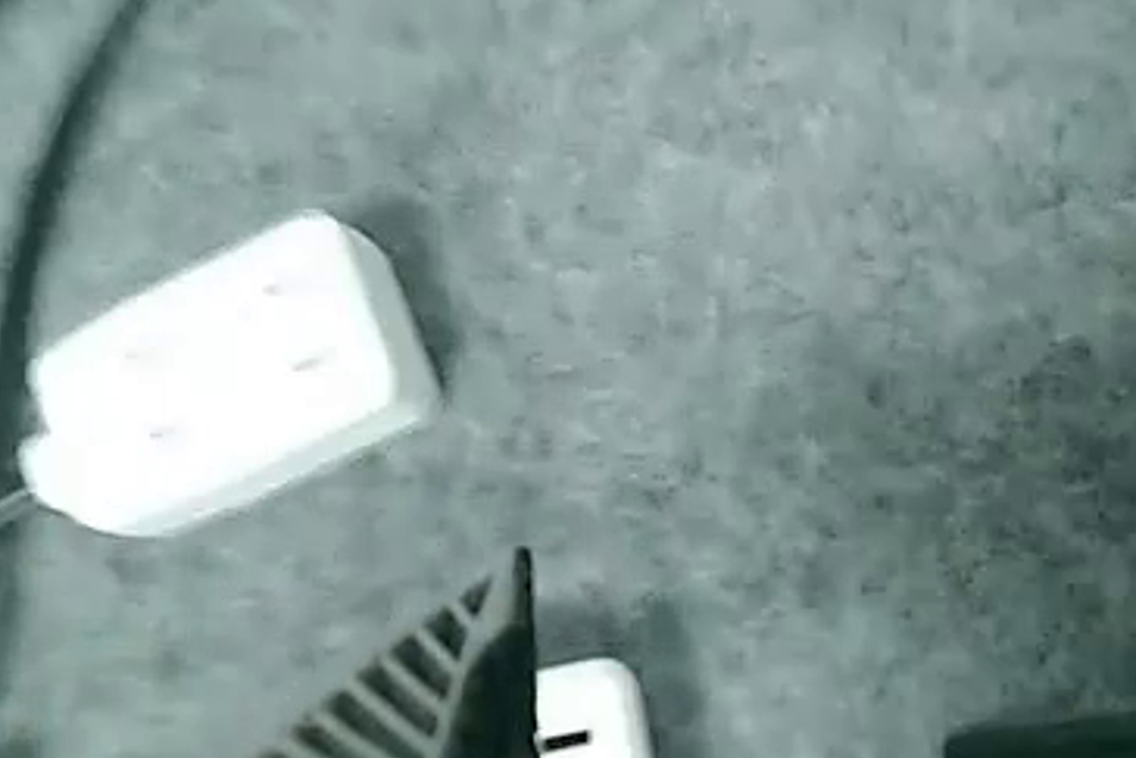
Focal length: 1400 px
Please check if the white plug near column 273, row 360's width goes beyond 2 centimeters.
yes
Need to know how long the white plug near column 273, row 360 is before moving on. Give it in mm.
about 59 millimeters
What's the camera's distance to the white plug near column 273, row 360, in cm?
about 18.9 centimeters
